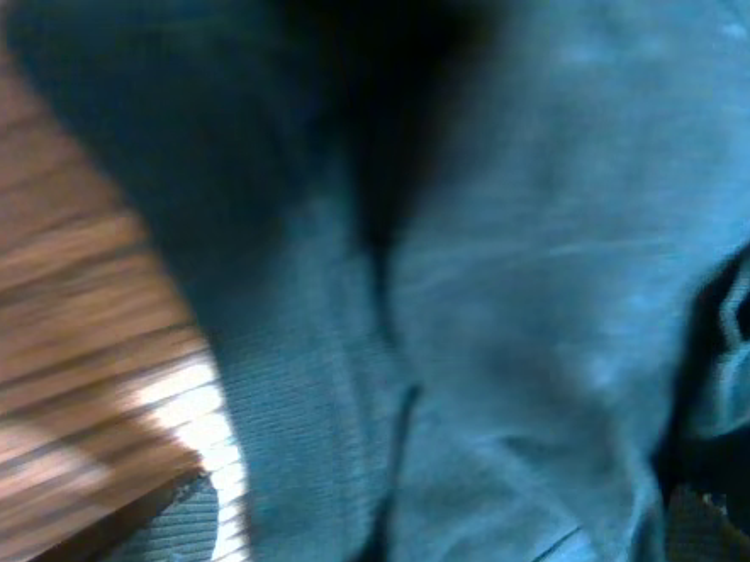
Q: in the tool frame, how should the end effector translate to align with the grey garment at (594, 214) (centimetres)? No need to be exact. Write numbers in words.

right by three centimetres; up by four centimetres

